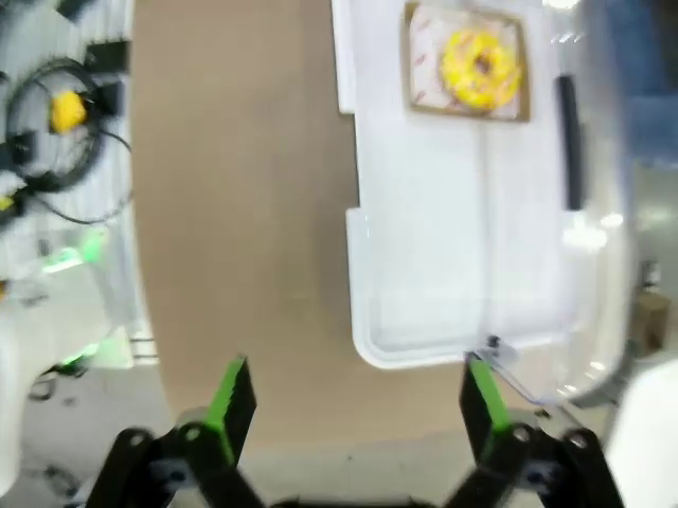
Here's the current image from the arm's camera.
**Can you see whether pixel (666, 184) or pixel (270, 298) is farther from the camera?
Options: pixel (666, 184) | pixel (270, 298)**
pixel (666, 184)

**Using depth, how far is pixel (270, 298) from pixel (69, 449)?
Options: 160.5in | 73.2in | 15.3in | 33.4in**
73.2in

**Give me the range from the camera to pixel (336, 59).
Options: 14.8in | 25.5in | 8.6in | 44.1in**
14.8in

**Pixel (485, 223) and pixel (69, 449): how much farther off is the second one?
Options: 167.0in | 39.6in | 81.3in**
39.6in

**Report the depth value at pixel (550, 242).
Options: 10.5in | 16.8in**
16.8in

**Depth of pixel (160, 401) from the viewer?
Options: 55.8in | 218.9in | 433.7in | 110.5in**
55.8in

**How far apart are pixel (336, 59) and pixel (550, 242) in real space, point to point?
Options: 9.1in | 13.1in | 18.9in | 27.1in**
13.1in

